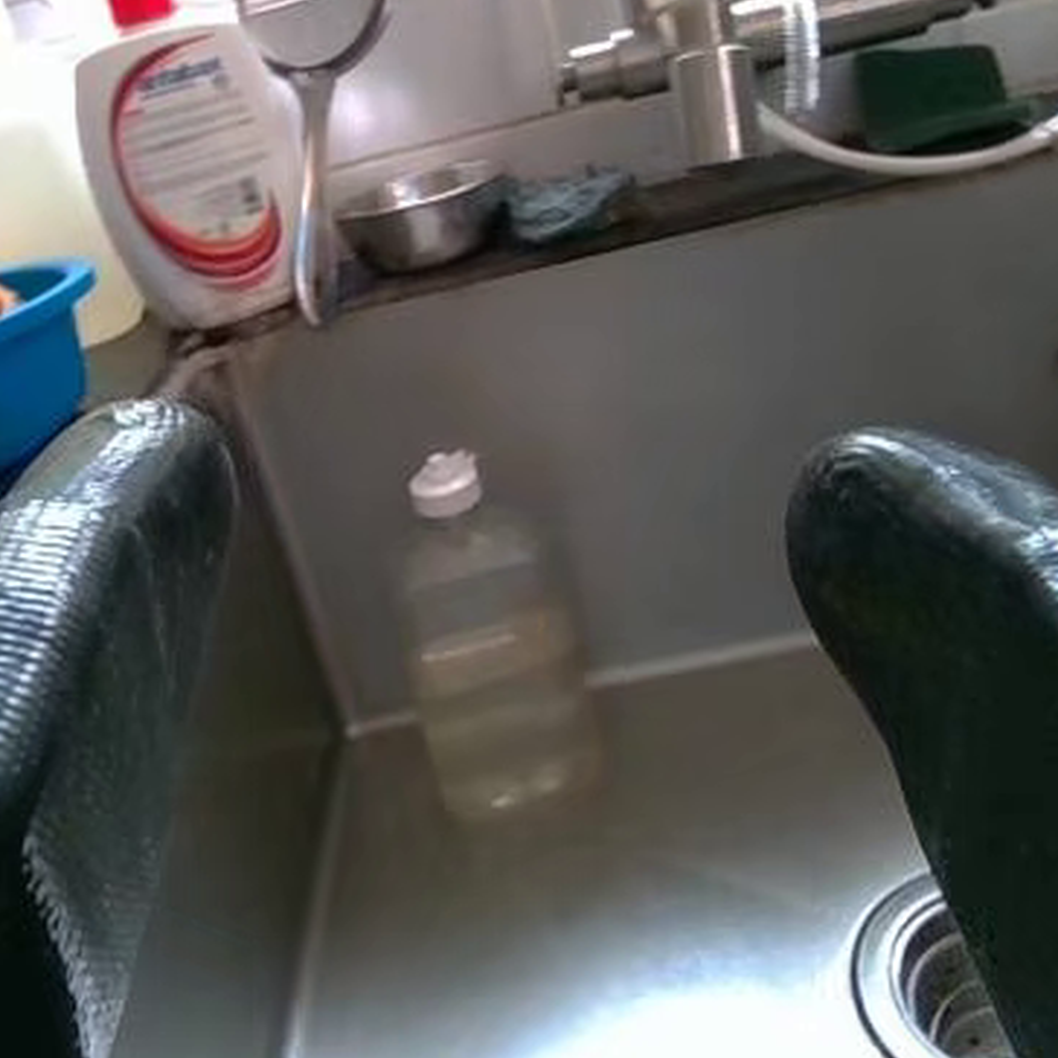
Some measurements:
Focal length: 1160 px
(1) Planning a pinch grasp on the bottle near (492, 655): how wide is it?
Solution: 7.3 centimetres
